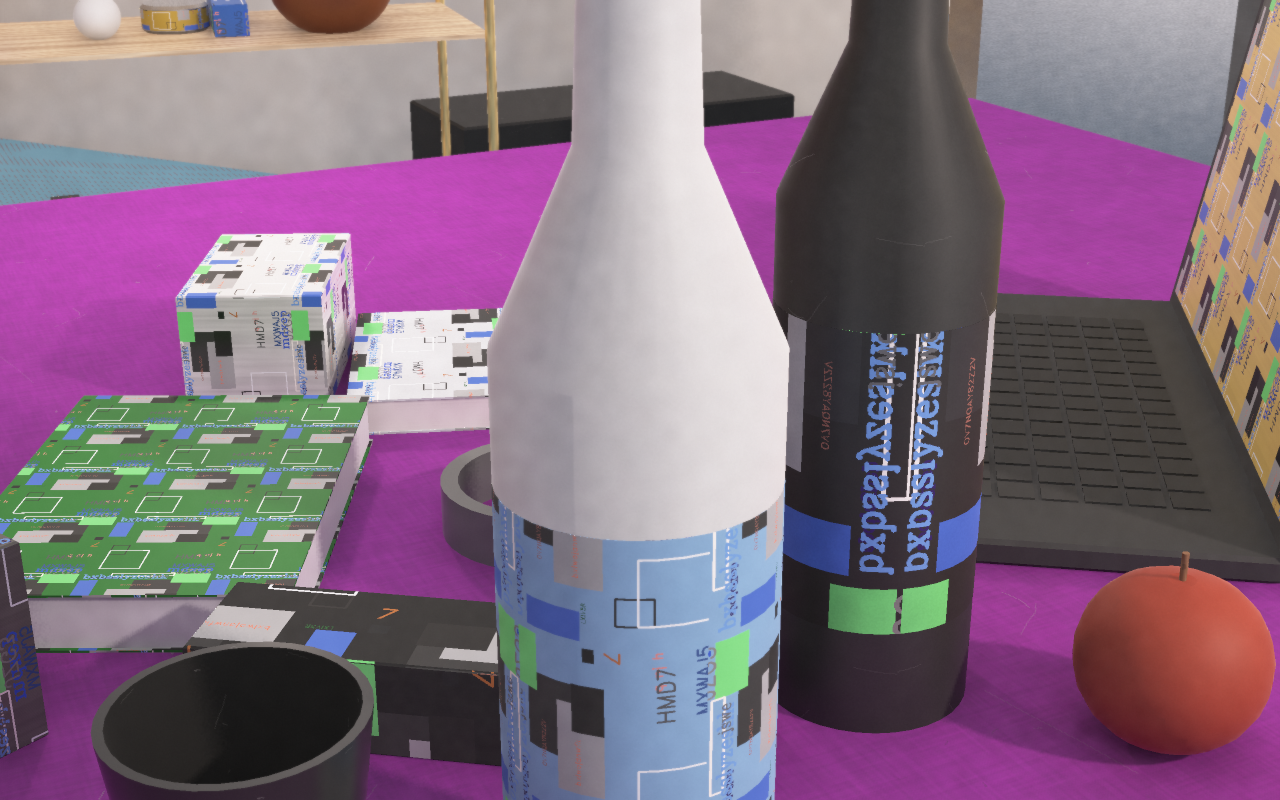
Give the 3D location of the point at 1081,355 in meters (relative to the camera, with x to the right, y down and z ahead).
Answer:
(0.244, -0.025, 0.917)

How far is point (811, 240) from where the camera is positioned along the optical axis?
21.14 inches

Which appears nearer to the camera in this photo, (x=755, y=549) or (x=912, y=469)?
(x=755, y=549)

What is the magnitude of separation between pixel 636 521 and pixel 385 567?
0.336 meters

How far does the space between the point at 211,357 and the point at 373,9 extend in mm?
1331

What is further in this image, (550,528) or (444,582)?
(444,582)

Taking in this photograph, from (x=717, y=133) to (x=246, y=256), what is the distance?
67.1cm

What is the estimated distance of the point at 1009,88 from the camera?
1.848m

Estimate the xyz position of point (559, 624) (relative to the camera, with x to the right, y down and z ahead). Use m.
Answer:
(-0.020, 0.055, 0.411)

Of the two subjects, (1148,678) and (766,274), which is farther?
(766,274)

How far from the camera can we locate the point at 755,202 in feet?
4.188

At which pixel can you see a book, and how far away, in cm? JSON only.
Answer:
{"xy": [178, 510], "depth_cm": 70.4}

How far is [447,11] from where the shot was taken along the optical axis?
229.6 centimetres

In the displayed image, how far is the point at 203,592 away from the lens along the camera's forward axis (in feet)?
2.087

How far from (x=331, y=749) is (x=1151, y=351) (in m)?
0.628

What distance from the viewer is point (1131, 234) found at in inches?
46.92

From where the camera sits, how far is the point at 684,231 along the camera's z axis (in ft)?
1.269

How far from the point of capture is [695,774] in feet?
1.390
